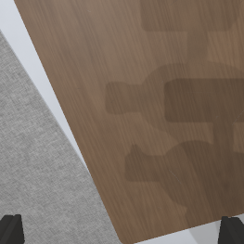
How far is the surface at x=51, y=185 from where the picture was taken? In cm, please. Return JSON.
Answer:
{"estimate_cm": 112.2}
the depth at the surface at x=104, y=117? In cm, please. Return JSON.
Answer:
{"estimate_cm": 29.9}
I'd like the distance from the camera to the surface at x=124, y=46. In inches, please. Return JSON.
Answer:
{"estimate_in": 10.8}
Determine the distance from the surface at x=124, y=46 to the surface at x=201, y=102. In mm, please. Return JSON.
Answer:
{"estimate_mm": 99}
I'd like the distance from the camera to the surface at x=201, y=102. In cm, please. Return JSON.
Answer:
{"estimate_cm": 29.4}
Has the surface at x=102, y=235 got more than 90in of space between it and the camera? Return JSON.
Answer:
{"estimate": false}
